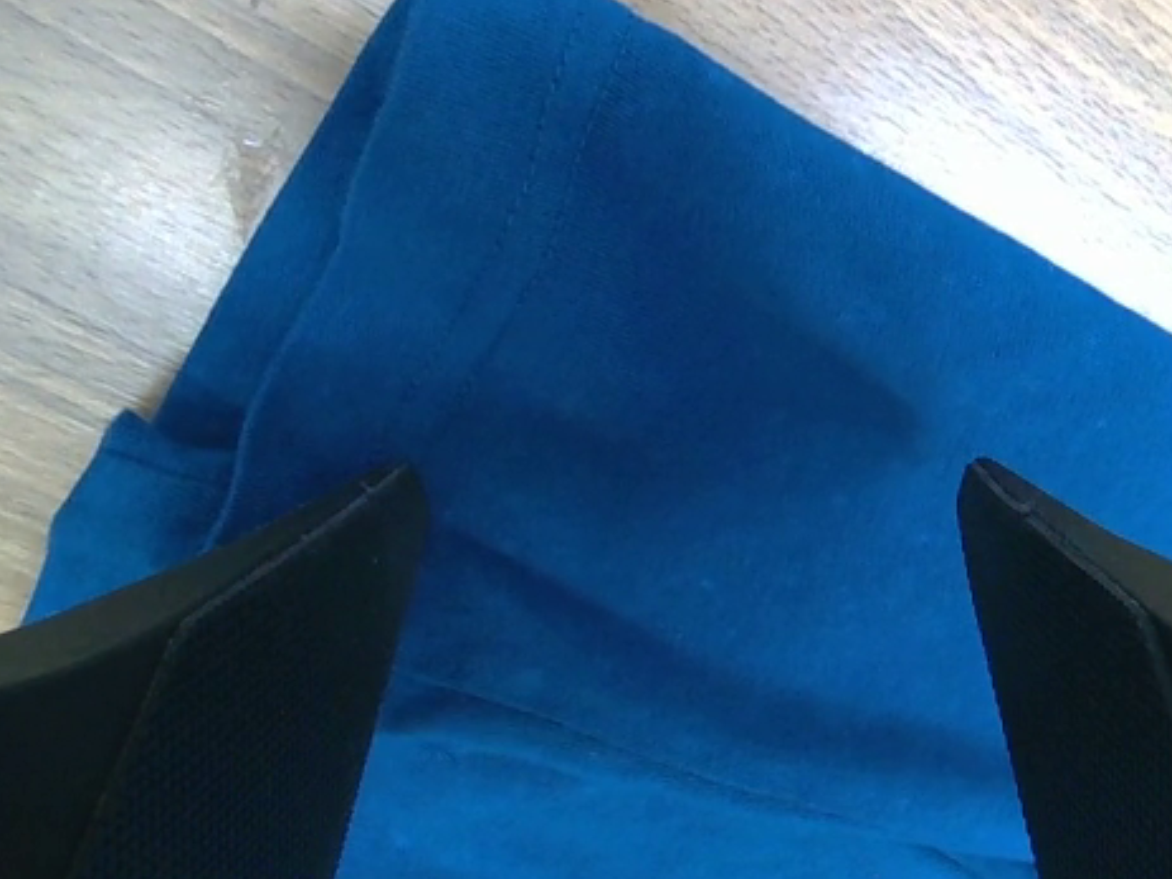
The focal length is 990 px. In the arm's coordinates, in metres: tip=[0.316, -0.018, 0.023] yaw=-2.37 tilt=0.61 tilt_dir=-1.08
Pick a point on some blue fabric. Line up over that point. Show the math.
Blue fabric: pixel (687, 360)
Spot straight below the gripper: (673, 459)
Gap right in the image ≈ 0.003 m
Gap up in the image ≈ 0.017 m
Image right, in the arm's axes = (cos(yaw), sin(yaw)) = (cos(-2.37), sin(-2.37)) = (-0.717, -0.697)
Image up, in the arm's axes = (-sin(yaw), cos(yaw)) = (0.697, -0.717)
Move = gap right × image right + gap up × image up = 0.003 × (-0.717, -0.697) + 0.017 × (0.697, -0.717) = (0.010, -0.014) m
Goal = tip + move = (0.316, -0.018) + (0.010, -0.014) = (0.326, -0.032) m
Length of the move = √(0.010² + (-0.014)²) = 0.017 m
Lined up already (within 0.02 m)? 0.017 < 0.02, so yes
